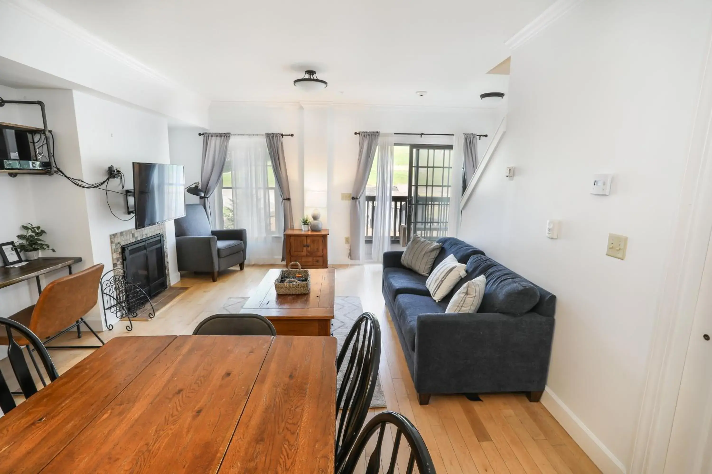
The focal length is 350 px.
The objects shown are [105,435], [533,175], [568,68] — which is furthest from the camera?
[533,175]

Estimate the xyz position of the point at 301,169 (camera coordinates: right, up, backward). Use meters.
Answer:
(-0.88, 1.10, -5.61)

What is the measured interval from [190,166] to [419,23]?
4420 mm

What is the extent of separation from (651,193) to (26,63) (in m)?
3.70

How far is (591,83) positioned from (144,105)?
404cm

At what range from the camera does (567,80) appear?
2111 mm

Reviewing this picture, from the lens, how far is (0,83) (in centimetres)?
275

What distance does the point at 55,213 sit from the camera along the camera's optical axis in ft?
10.2

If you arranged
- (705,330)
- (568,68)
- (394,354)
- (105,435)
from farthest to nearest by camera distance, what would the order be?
(394,354) → (568,68) → (705,330) → (105,435)

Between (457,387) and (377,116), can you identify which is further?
(377,116)

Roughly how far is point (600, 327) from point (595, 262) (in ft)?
1.14

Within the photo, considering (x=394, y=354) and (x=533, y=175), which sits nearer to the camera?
(x=533, y=175)

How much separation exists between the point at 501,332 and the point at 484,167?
68.3 inches

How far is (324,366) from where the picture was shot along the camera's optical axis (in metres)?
1.32

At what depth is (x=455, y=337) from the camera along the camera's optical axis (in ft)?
7.16

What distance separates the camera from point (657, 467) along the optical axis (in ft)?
4.91

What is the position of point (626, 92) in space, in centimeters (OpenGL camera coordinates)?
(131, 70, -168)

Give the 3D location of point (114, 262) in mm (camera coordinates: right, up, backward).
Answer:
(-2469, -259, -3541)

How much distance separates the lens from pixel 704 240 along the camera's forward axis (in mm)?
1306

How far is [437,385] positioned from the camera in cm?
224

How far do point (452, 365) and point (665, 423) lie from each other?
40.3 inches

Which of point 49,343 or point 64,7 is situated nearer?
point 64,7

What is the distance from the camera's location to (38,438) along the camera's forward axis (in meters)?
0.95
